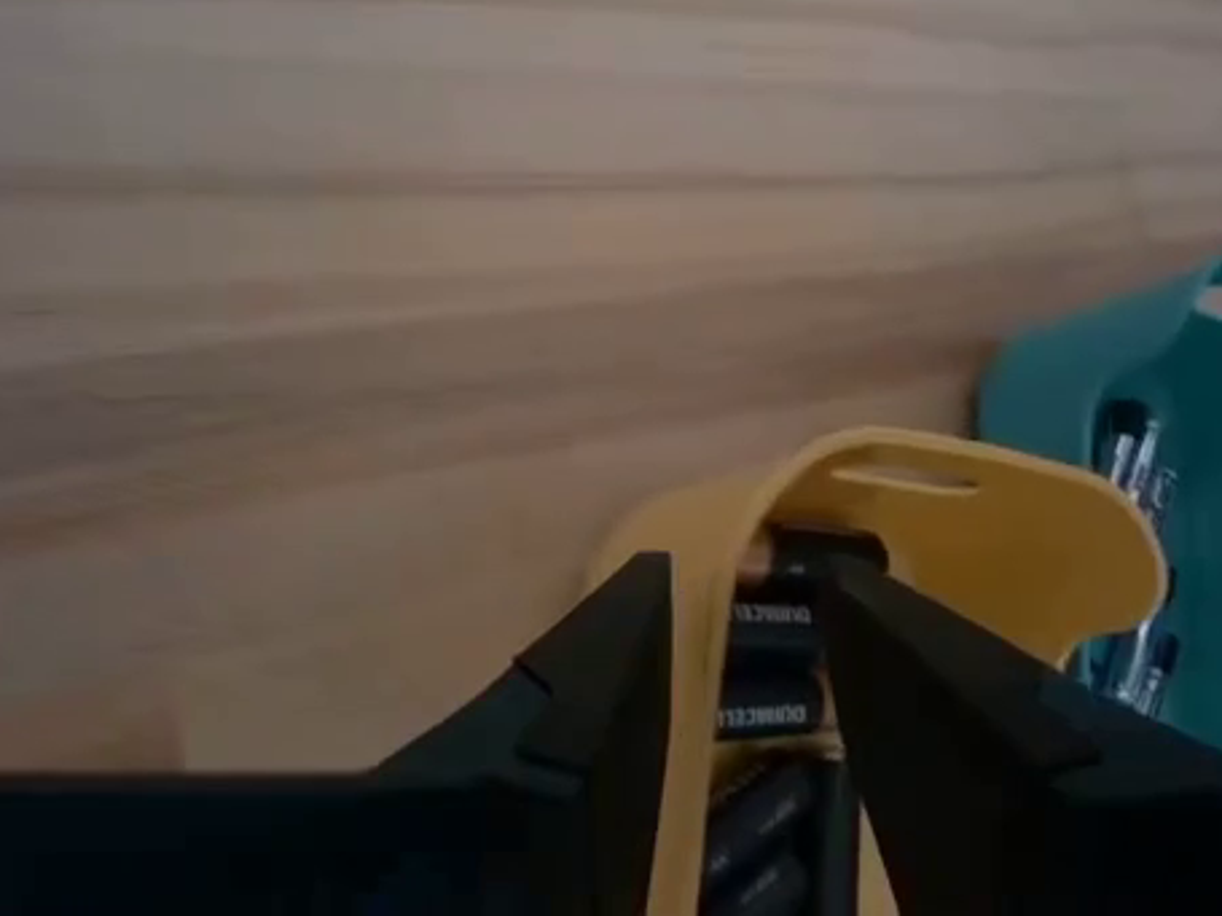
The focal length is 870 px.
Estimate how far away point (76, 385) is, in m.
0.127
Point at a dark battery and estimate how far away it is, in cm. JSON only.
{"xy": [769, 799], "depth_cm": 16.9}
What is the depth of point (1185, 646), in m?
0.259
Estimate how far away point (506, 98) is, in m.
0.165
